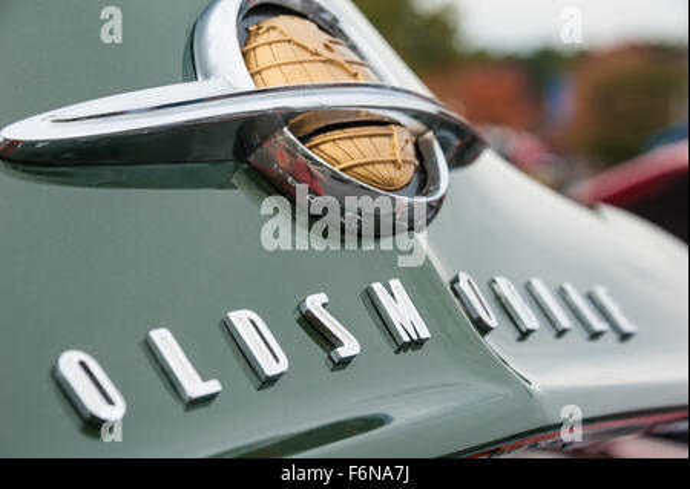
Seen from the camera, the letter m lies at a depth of 27 inches.
